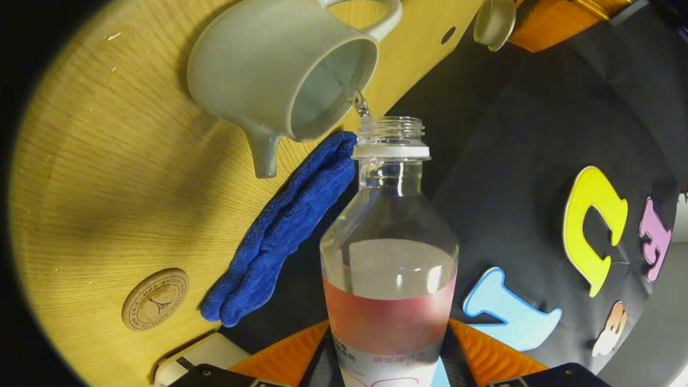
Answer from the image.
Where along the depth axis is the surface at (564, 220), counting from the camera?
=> 39 centimeters
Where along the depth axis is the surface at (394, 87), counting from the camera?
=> 44 centimeters
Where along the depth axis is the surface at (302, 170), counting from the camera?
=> 32 centimeters
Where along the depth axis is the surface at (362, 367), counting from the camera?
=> 9 centimeters
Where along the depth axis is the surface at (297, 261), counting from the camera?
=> 44 centimeters
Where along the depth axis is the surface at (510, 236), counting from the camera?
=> 40 centimeters
